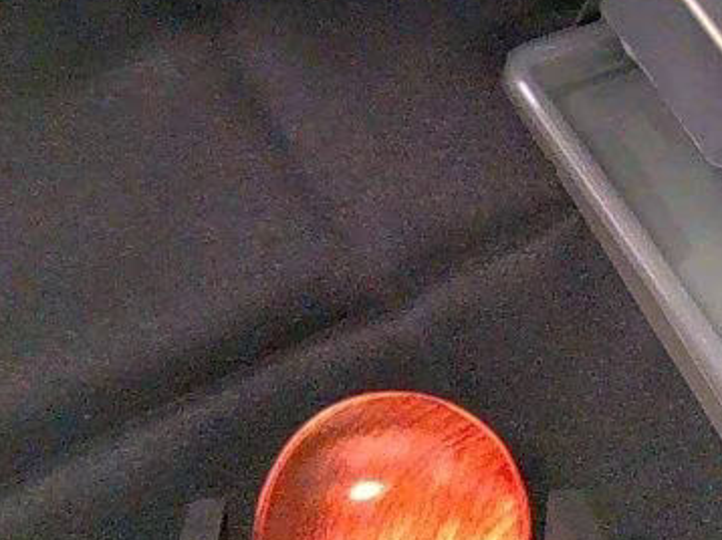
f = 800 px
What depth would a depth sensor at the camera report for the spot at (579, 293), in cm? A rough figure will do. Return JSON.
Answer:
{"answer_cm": 23}
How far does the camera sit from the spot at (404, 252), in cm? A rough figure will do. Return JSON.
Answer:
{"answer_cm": 23}
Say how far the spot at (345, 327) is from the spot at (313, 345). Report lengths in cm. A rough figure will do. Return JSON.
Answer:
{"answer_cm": 1}
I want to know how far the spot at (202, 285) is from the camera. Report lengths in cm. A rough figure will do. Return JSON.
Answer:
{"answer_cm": 23}
